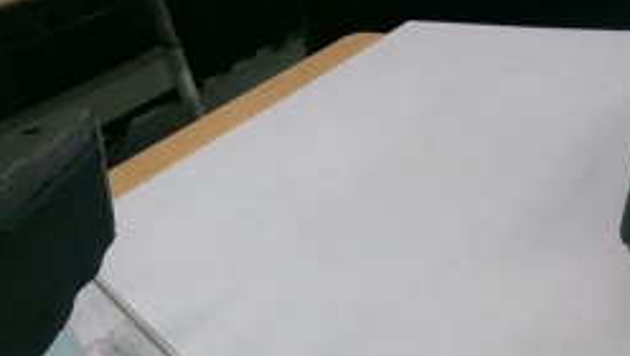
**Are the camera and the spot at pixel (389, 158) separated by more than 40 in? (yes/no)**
No.

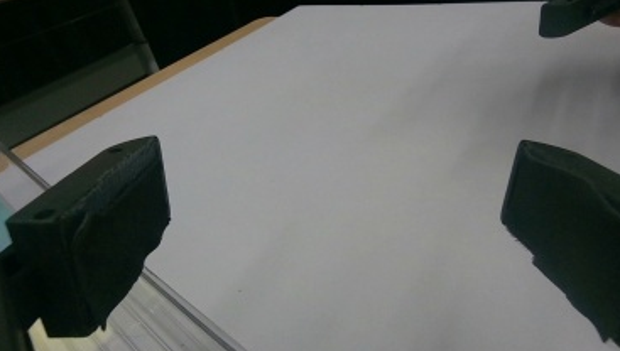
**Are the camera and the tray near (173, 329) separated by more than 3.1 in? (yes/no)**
Yes.

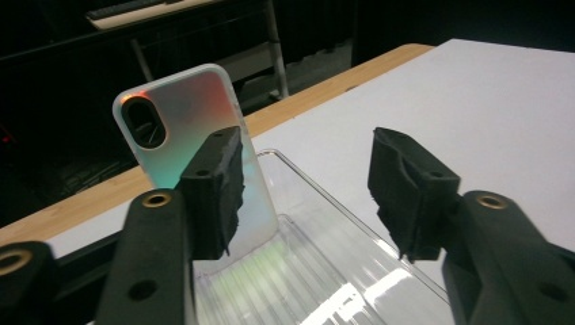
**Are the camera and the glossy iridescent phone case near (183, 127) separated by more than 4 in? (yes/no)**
Yes.

